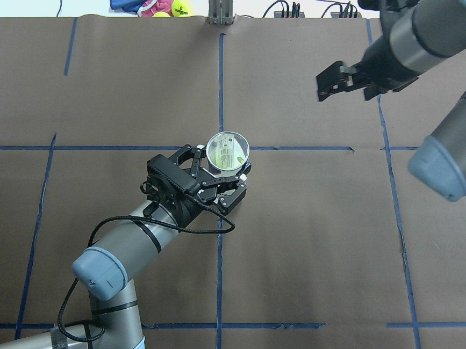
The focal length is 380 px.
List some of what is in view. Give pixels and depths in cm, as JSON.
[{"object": "spare tennis ball on desk", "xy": [179, 8], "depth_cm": 112.3}, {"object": "aluminium frame post", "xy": [220, 13], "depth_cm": 99.2}]
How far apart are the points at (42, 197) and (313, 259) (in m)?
0.62
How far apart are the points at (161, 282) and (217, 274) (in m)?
0.12
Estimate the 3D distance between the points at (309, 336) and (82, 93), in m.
0.78
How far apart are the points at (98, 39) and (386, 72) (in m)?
0.79
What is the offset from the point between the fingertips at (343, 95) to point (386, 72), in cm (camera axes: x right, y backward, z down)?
1.2, 15.4, 0.9
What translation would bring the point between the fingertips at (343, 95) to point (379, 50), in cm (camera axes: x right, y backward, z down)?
0.1, 15.7, -2.0
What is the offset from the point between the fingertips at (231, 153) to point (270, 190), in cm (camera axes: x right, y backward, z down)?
8.8, -17.0, 6.7
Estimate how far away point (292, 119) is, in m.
0.93
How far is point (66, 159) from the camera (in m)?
0.89
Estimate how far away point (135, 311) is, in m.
0.63
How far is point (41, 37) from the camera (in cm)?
101.2
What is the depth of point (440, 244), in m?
0.82
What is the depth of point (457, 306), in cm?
77.2
